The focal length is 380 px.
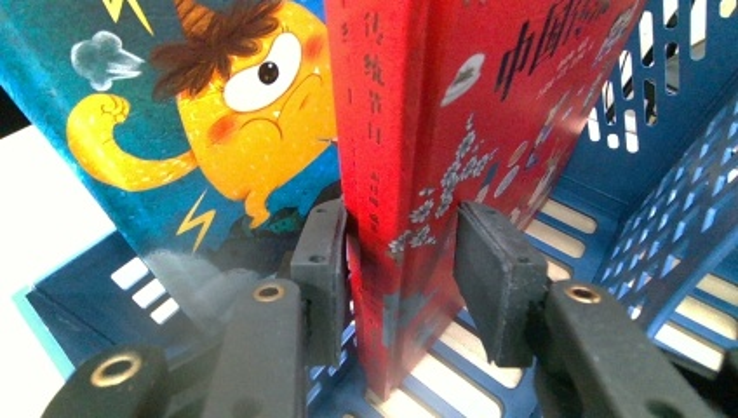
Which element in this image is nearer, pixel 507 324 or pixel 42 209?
pixel 507 324

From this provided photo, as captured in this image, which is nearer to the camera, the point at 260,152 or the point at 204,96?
the point at 204,96

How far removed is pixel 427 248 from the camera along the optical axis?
9.3 centimetres

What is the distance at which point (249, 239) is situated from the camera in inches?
6.82

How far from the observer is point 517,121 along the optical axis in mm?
96

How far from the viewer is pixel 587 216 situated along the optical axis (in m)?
0.253

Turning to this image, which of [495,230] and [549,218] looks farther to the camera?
[549,218]

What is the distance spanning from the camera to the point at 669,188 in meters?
0.177

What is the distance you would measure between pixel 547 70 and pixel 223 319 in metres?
0.173

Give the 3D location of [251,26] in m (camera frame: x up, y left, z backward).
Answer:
(0.063, 0.040, -0.130)

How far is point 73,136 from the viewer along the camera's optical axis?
4.44 inches

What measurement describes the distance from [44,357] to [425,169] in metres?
0.241

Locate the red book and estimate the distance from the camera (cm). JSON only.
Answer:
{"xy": [418, 175], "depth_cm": 7.0}

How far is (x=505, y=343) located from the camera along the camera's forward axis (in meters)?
0.078

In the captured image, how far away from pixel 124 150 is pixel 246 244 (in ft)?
0.217

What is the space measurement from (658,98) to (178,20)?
0.731ft

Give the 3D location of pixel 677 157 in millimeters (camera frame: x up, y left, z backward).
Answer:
(27, -164, -198)

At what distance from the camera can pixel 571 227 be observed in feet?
0.808
